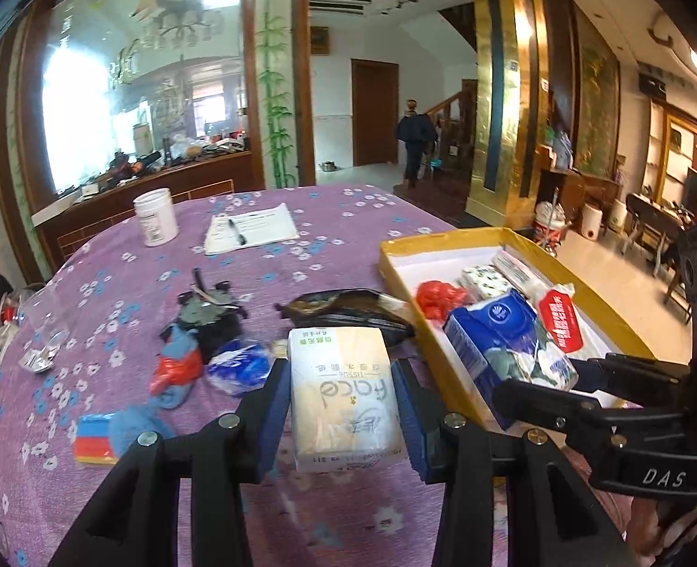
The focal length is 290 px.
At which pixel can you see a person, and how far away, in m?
(415,140), 2.798 m

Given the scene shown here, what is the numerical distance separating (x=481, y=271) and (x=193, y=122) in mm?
1355

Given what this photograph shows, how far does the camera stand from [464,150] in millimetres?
3064

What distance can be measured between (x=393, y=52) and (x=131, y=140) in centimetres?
490.3

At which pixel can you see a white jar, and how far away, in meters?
(155, 216), 0.467 meters

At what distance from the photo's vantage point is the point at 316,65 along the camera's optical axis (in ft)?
11.877

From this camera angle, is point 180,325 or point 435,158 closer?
point 180,325

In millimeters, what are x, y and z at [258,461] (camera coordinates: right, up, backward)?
(-24, -49, -64)

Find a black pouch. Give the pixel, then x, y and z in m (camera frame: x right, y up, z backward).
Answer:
[346,310], at (-0.001, -0.022, -0.238)

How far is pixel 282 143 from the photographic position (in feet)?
4.209

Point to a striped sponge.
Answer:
(94,437)

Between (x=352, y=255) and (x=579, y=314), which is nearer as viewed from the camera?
(x=579, y=314)

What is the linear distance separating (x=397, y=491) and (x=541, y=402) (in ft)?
0.380

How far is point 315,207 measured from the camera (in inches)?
24.95

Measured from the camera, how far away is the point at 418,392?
93 millimetres

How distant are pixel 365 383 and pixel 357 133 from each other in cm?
517.3

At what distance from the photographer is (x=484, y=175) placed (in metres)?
1.960

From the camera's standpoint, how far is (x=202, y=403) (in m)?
0.206

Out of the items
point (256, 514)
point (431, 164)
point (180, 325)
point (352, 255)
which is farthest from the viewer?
point (431, 164)

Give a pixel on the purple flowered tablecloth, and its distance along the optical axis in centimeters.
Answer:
[112,312], 31.1 centimeters

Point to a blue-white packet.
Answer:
(239, 367)

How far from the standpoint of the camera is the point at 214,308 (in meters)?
0.240

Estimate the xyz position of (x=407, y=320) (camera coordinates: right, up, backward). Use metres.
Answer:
(0.047, -0.029, -0.220)
